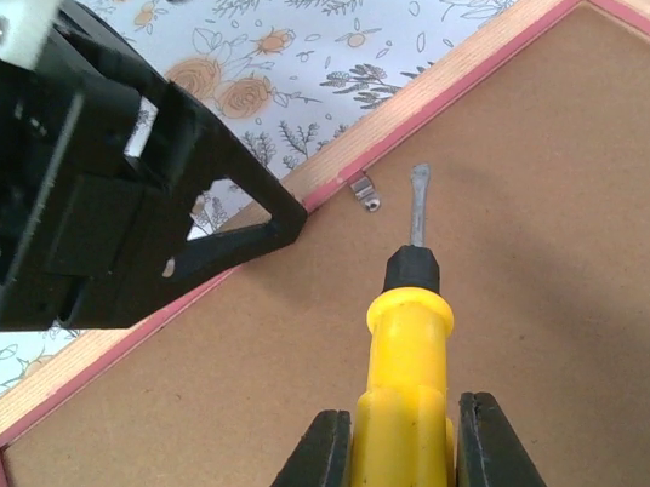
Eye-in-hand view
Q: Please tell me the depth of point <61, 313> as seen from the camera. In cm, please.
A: ~13.6 centimetres
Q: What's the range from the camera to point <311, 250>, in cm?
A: ~21.0 centimetres
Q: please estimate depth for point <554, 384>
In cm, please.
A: ~15.9 centimetres
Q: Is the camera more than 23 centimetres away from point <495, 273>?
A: no
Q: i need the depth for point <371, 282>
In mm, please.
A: ~195 millimetres
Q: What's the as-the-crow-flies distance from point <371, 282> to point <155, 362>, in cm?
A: ~9.2 centimetres
